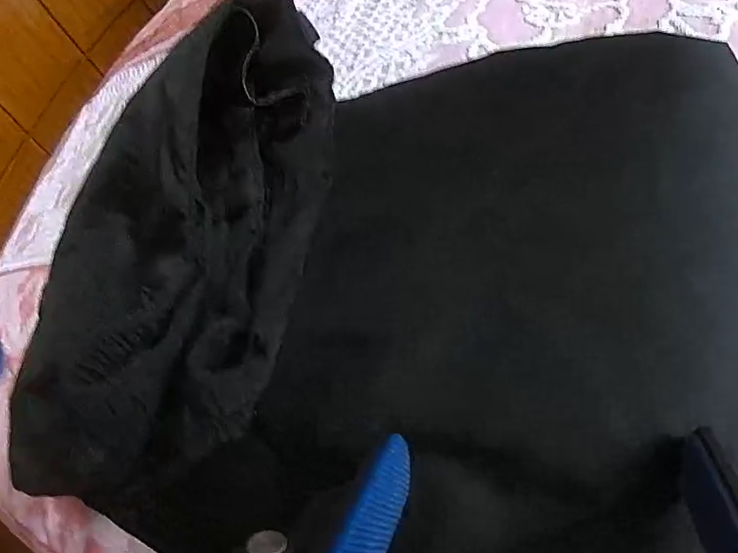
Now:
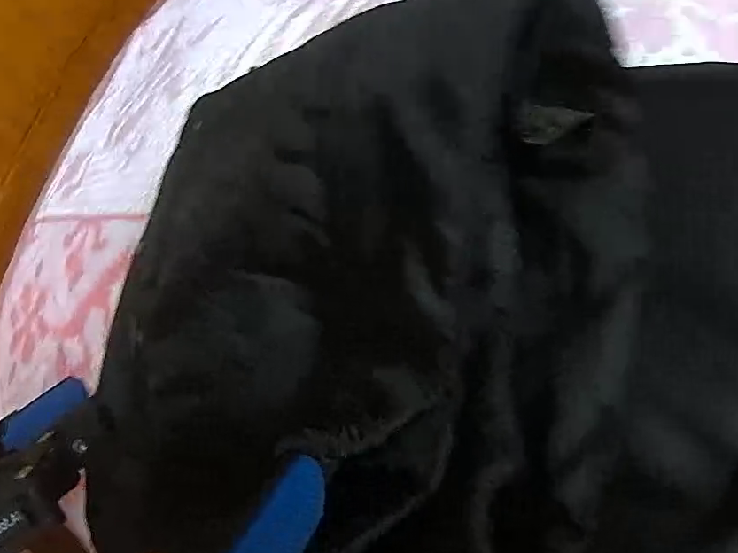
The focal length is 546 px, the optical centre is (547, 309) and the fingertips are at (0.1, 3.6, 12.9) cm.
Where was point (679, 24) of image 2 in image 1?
[472, 57]
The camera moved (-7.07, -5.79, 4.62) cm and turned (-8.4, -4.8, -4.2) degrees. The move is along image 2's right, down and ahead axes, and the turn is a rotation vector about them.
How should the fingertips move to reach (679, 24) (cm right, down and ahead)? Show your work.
In image 1: (472, 57)
Lens distortion: too large to triangulate
Depth ≈ 23.6 cm
Right of the camera ≈ 6.4 cm
Down from the camera ≈ -14.0 cm
Offset = (right, down, depth) − fingertips = (6.4, -14.0, 23.6) − (0.1, 3.6, 12.9) = (6.3, -17.6, 10.7) cm
Would the fingertips close on that exact spot? no
